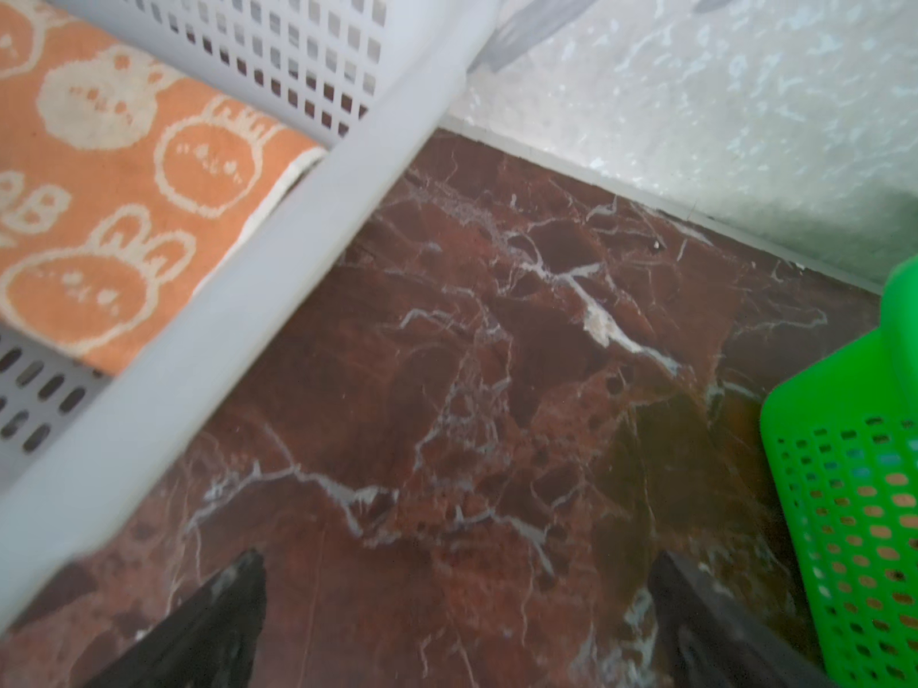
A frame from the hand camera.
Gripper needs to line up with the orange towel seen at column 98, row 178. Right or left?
Left.
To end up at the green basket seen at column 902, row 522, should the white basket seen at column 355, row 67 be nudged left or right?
Right.
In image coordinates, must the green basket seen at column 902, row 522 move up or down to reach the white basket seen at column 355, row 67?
Up.
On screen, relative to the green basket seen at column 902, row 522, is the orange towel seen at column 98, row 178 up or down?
Up.
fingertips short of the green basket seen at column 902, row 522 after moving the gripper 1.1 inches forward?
Yes.
